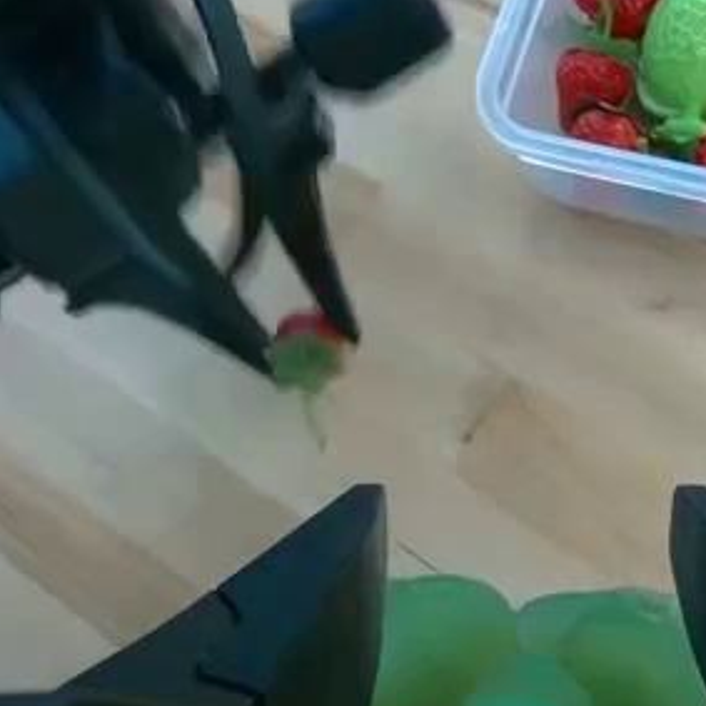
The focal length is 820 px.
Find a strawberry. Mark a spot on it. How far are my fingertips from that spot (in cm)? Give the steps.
Where the fingertips would meet: at (554, 521), depth ≈ 10.9 cm
Strawberry: at (594, 81), depth ≈ 32.0 cm
Ahead = object depth - fingertip depth = 32.0 - 10.9 = 21.1 cm
Right of the fingertips ≈ 3.6 cm
Down from the fingertips ≈ -13.7 cm
Distance = √(ahead² + right² + down²) = √(21.1² + 3.6² + (-13.7)²) = 25.4 cm
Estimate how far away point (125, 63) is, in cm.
18.2
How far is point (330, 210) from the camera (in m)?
0.351
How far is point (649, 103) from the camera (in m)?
0.310
